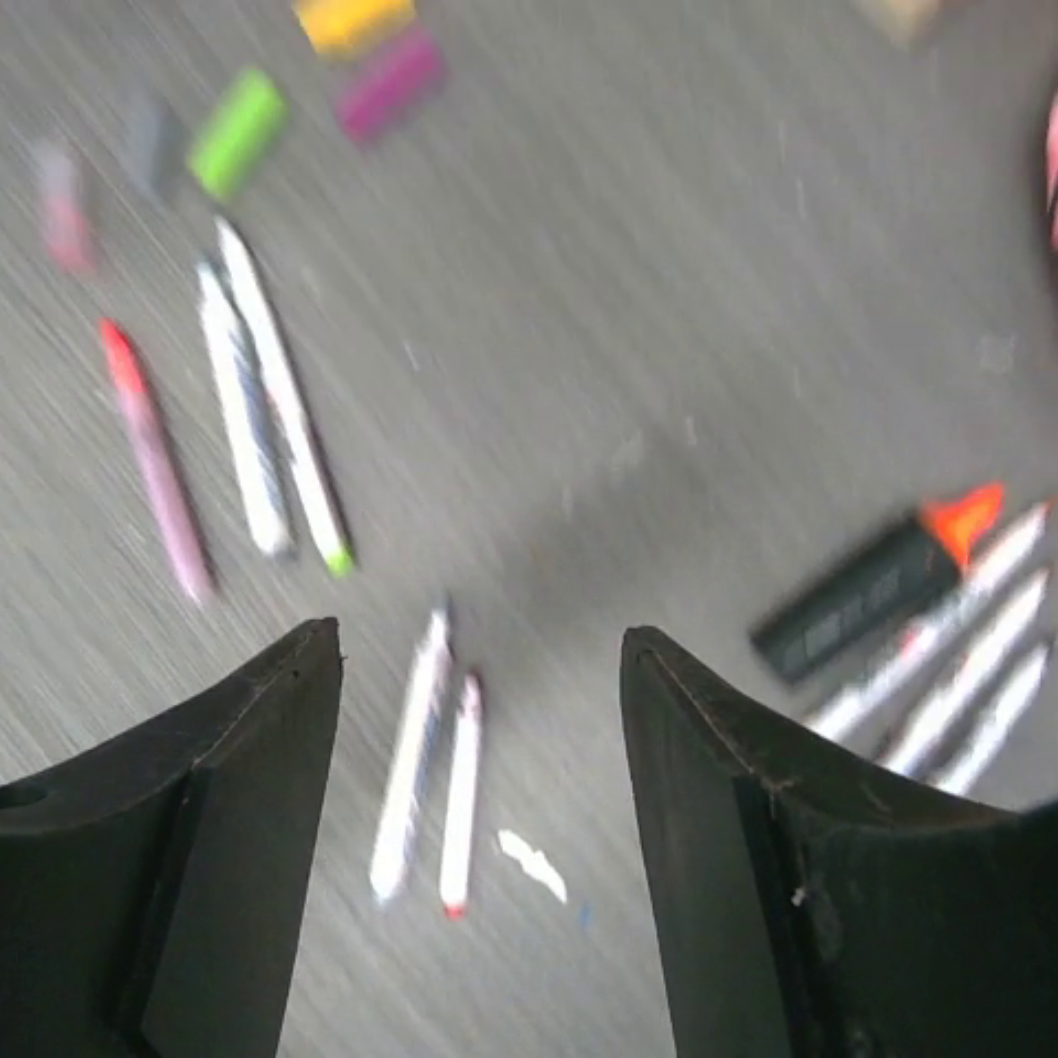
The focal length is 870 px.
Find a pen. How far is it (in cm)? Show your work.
Pixel: (133, 395)
Edges: (109, 320), (201, 601)
Size in the image = √((201 − 109)² + (601 − 320)²) = 296 px
Real size ≈ 10.6 cm
Distance = focal length × real size / size in the image = 870 × 10.6 / 296 = 31.2 cm
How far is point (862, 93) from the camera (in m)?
0.30
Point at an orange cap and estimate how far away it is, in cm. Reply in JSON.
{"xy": [955, 523], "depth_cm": 29.5}
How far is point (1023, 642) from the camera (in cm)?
30.5
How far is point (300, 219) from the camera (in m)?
0.31
